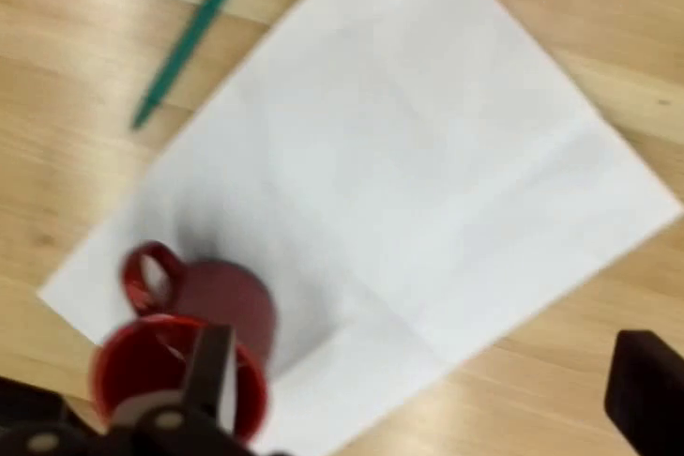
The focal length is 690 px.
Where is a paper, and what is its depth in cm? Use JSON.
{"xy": [396, 167], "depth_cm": 36.8}
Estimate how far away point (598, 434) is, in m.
0.430
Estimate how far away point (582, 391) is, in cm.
41.8
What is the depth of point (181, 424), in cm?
11.2
